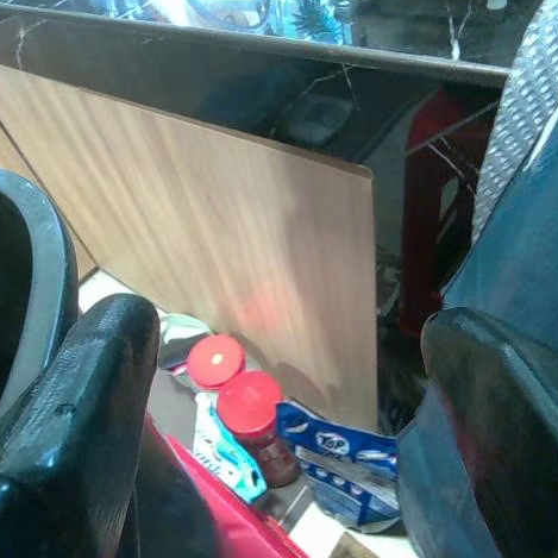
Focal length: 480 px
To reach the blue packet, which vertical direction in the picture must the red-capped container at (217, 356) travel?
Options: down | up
down

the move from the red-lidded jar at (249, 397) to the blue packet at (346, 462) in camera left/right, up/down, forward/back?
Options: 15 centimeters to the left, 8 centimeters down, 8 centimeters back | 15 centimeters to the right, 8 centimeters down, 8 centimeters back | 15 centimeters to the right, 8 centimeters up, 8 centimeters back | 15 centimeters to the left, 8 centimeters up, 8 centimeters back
15 centimeters to the right, 8 centimeters down, 8 centimeters back

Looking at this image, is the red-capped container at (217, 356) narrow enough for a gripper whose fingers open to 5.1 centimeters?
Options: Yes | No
No

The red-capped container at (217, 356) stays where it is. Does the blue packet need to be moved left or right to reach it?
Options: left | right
left

